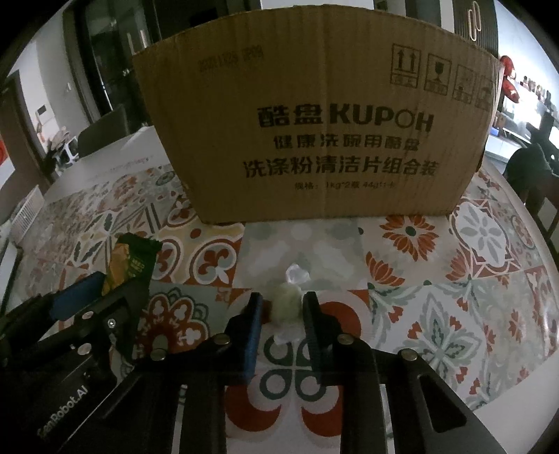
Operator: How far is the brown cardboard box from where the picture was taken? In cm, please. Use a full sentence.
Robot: The z-distance from the camera to the brown cardboard box is 9.7 centimeters.
